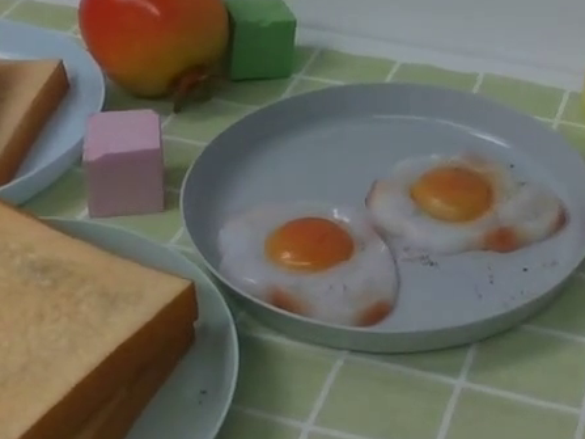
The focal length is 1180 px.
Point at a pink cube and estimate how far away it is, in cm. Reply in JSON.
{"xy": [123, 131], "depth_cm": 55.3}
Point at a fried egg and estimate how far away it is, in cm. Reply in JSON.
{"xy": [304, 253], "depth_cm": 51.2}
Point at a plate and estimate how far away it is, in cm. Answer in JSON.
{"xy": [316, 144], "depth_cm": 59.5}
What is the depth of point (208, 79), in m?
0.628
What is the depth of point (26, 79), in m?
0.611
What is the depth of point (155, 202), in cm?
55.5
